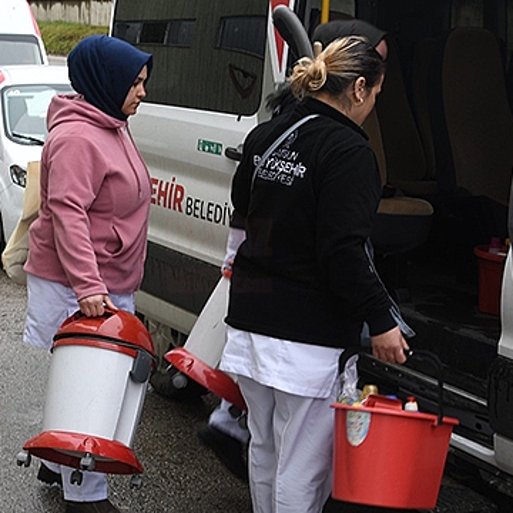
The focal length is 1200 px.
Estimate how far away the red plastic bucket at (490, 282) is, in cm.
486.7
